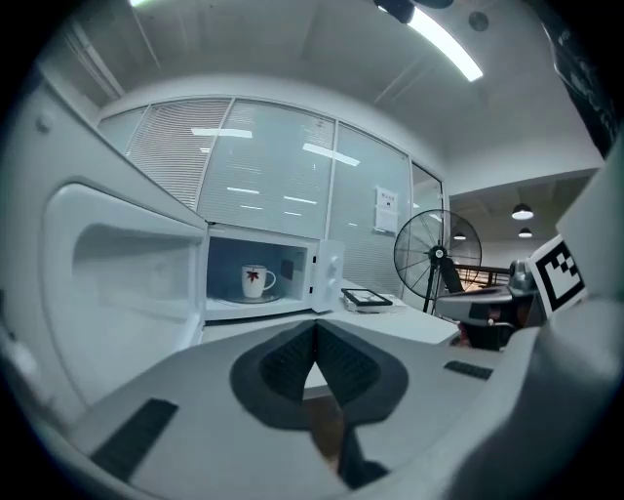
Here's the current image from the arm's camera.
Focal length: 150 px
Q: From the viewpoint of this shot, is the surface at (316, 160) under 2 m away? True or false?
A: true
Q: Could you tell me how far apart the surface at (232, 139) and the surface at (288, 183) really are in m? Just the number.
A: 0.651
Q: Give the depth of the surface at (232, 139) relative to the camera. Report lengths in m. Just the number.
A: 1.006
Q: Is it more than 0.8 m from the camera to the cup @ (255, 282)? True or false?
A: false
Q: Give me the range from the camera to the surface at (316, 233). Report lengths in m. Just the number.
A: 1.236
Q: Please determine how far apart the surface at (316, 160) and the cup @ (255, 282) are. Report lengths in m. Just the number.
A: 1.226
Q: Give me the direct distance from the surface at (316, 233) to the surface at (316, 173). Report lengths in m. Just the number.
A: 0.545
